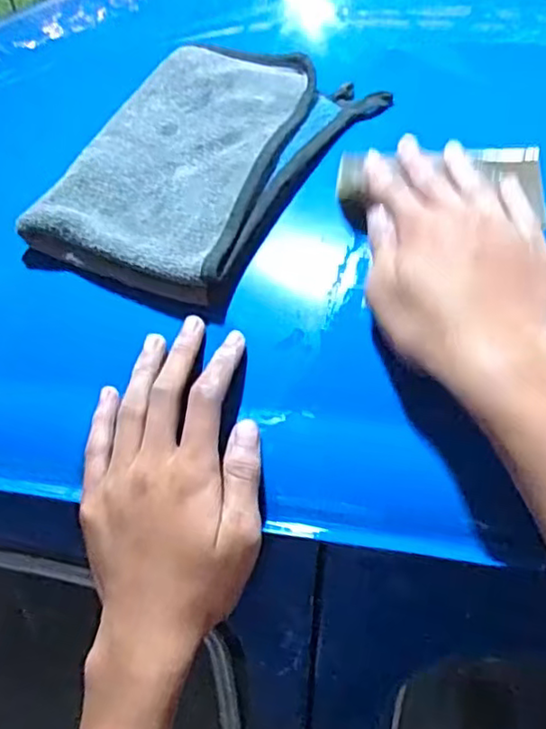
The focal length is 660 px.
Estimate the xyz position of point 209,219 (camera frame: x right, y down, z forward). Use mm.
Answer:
(-37, -84, 386)

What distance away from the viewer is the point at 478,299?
1.002ft

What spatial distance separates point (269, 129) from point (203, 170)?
49mm

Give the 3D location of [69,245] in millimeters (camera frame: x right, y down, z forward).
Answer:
(-122, -71, 397)

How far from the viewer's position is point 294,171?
1.329 ft

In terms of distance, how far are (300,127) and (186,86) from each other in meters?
0.097

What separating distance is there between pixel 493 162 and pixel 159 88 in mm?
230

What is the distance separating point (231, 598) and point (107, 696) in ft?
0.237

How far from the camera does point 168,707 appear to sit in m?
0.300

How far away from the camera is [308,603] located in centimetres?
35.5

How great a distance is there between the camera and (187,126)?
436 millimetres

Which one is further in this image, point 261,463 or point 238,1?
point 238,1

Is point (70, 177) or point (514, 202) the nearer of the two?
point (514, 202)

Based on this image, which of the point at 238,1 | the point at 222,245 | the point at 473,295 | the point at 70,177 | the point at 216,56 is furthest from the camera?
the point at 238,1

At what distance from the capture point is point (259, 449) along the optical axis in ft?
1.140

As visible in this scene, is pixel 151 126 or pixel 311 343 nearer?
pixel 311 343

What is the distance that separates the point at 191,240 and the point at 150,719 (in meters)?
0.250

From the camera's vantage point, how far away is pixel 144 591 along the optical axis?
0.312 meters

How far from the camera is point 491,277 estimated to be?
1.024 ft

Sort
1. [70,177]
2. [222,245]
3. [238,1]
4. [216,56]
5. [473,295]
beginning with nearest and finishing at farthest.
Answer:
1. [473,295]
2. [222,245]
3. [70,177]
4. [216,56]
5. [238,1]

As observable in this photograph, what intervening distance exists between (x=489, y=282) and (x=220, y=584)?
0.192m

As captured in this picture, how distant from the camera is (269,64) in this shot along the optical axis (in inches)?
18.08

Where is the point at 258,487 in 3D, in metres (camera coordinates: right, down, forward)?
(-0.008, 0.064, 0.339)
